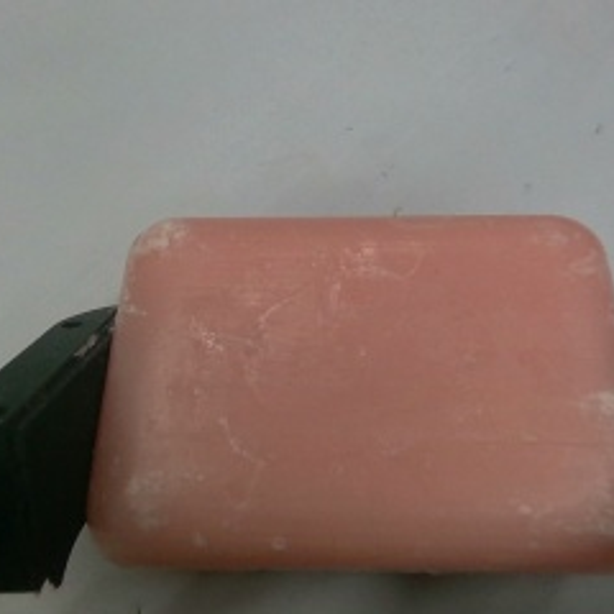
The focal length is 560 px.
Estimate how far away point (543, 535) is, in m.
0.066
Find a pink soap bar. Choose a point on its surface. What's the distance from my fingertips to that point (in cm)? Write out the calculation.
Where the fingertips would meet: at (349, 344), depth ≈ 11.4 cm
Pink soap bar: at (374, 415), depth ≈ 7.1 cm
Forward = object depth − fingertip depth = 7.1 − 11.4 = -4.3 cm
Right of the fingertips ≈ 0.0 cm
Down from the fingertips ≈ 0.6 cm
Straight-line distance = √(forward² + right² + down²) = √((-4.3)² + 0.0² + 0.6²) = 4.3 cm
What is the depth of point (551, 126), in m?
0.130
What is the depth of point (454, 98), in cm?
13.4
